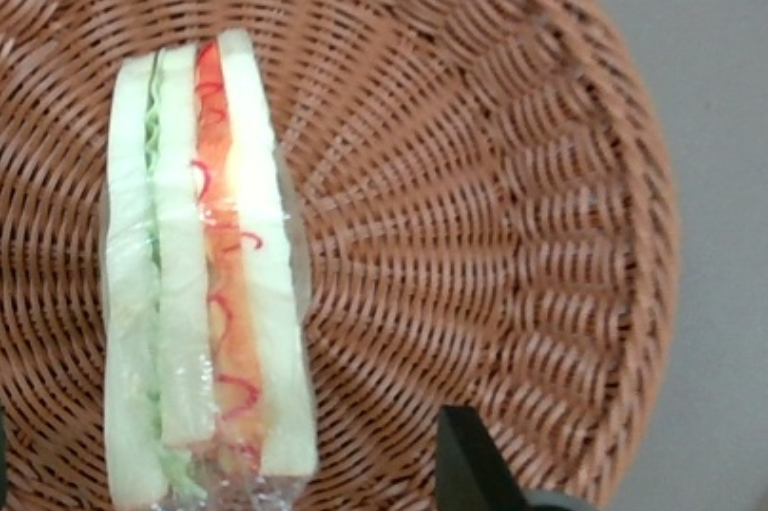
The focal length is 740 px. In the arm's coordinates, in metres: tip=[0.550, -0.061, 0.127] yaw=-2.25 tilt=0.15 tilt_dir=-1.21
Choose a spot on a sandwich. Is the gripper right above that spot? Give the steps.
Sandwich: pixel (204, 297)
Where the gripper would land: (225, 410)
Gap right in the picture ≈ -0.005 m
Gap up in the picture ≈ 0.024 m
Picture right, in the arm's axes = (cos(yaw), sin(yaw)) = (cos(-2.25), sin(-2.25)) = (-0.628, -0.778)
Picture up, in the arm's axes = (-sin(yaw), cos(yaw)) = (0.778, -0.628)
Move = gap right · picture right + gap up · picture up = -0.005 · (-0.628, -0.778) + 0.024 · (0.778, -0.628) = (0.022, -0.011) m
Target = tip + move = (0.550, -0.061) + (0.022, -0.011) = (0.572, -0.072) m
Distance to move = √(0.022² + (-0.011)²) = 0.025 m
Lined up (within 0.02 m)? 0.025 ≥ 0.02, so no
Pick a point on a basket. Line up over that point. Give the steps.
Basket: pixel (506, 97)
Where the gripper would land: (225, 410)
Gap right in the picture ≈ 0.104 m
Gap up in the picture ≈ 0.079 m
Picture right, in the arm's axes = (cos(yaw), sin(yaw)) = (cos(-2.25), sin(-2.25)) = (-0.628, -0.778)
Picture up, in the arm's axes = (-sin(yaw), cos(yaw)) = (0.778, -0.628)
Move = gap right · picture right + gap up · picture up = 0.104 · (-0.628, -0.778) + 0.079 · (0.778, -0.628) = (-0.004, -0.131) m
Target = tip + move = (0.550, -0.061) + (-0.004, -0.131) = (0.546, -0.192) m
Distance to move = √((-0.004)² + (-0.131)²) = 0.131 m
Lined up before moving (within 0.02 m)? 0.131 ≥ 0.02, so no
